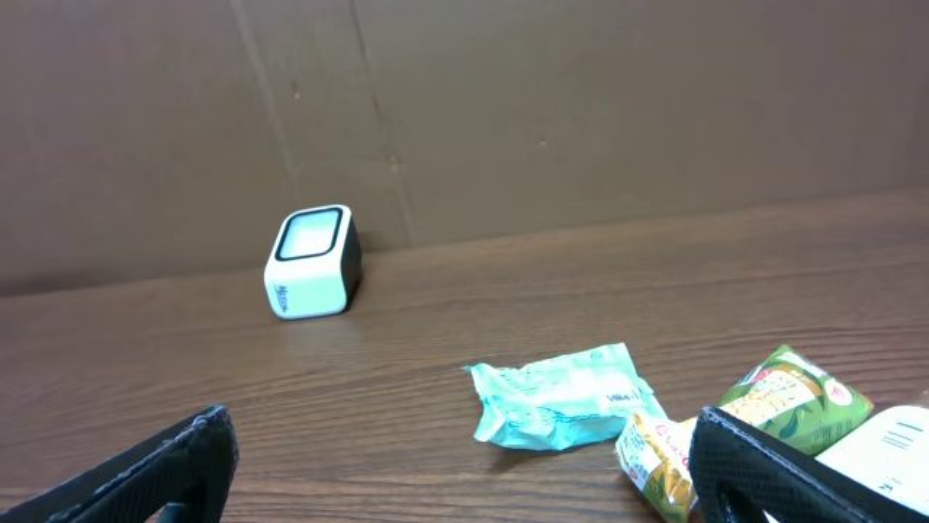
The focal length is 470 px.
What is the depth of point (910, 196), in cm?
54.0
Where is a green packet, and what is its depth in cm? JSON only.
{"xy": [791, 400], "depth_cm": 25.0}
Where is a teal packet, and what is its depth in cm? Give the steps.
Pixel: (562, 401)
Opposite edges: (484, 412), (649, 387)
Apparent span = sqrt((649 - 484)^2 + (412 - 387)^2) = 167 px
Actual span: about 11.3 cm
Depth = focal length * actual span / apparent span = 470 * 11.3 / 167 = 31.8 cm
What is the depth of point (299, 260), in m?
0.523
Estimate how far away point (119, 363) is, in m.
0.518
